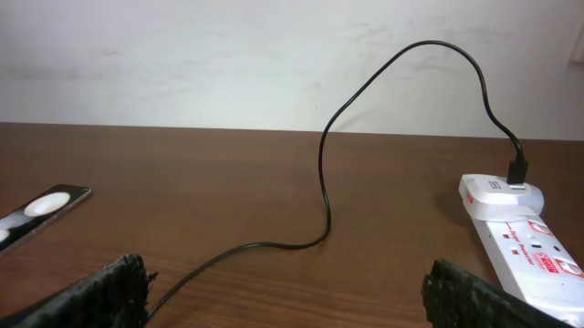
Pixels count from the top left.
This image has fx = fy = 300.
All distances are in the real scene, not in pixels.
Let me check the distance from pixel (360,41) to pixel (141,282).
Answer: around 53.8cm
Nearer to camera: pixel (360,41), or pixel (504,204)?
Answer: pixel (504,204)
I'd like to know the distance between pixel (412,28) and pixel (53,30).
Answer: around 74.4cm
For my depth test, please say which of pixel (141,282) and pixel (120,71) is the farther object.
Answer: pixel (120,71)
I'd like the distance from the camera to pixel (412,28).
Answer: around 50.6cm
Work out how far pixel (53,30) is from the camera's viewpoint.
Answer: around 64.2cm
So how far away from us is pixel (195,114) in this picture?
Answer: around 66.9cm
